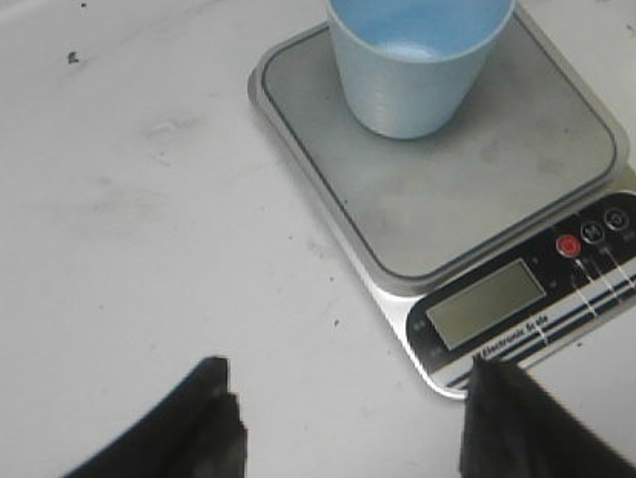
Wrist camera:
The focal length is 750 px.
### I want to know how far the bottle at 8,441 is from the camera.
This image doesn't seem to have a bottle in it.

### In this picture, how far from the camera is the scale at 484,197?
347 mm.

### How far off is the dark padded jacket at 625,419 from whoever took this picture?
I can't spot any dark padded jacket.

